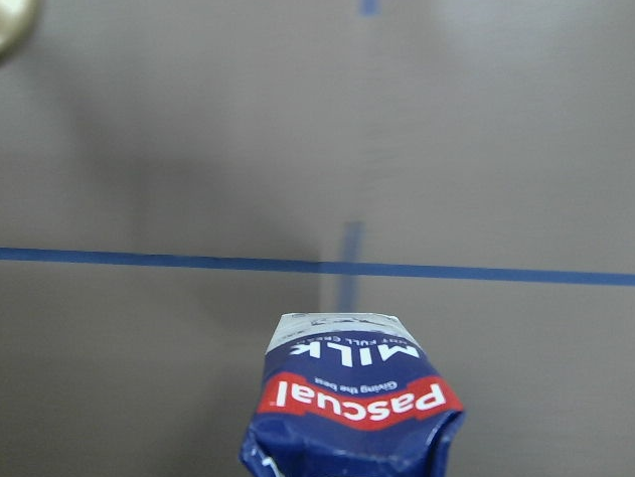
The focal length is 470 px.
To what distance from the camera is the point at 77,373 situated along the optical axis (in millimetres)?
375

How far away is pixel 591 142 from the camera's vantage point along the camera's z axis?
1.269 ft

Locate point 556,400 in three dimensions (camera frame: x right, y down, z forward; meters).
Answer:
(0.196, 0.133, 0.383)

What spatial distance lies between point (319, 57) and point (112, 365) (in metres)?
0.30

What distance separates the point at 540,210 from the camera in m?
0.39

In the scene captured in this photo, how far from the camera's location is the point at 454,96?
0.39 m

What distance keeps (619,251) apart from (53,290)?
1.520 feet

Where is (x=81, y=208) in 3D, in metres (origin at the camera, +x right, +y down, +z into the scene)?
(-0.190, -0.024, 0.378)

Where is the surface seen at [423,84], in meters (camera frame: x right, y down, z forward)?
(0.086, -0.127, 0.384)

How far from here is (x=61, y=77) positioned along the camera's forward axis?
37.9 centimetres

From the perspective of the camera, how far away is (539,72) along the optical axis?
0.39 m

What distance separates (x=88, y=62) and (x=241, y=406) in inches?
11.97

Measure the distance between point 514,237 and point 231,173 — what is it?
23.7 cm

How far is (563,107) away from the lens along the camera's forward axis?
387 millimetres

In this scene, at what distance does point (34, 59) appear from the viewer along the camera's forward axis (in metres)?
0.38

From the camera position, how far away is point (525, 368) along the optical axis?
15.06 inches

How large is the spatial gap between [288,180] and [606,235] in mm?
266

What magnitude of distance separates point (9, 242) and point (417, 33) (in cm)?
37.1
